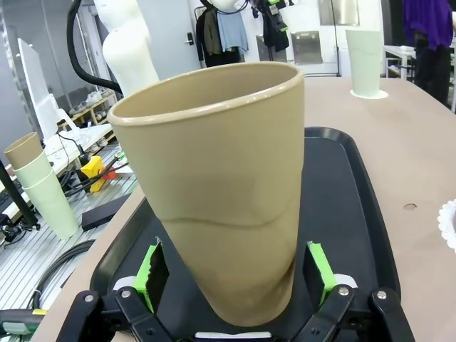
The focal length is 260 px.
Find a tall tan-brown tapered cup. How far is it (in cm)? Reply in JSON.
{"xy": [211, 138], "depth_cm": 7.7}
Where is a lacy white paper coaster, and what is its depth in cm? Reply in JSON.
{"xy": [447, 213], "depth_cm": 20.5}
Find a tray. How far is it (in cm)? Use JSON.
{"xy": [340, 217], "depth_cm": 23.7}
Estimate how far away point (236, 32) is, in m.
3.155
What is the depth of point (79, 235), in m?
0.517
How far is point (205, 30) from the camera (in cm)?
308.5
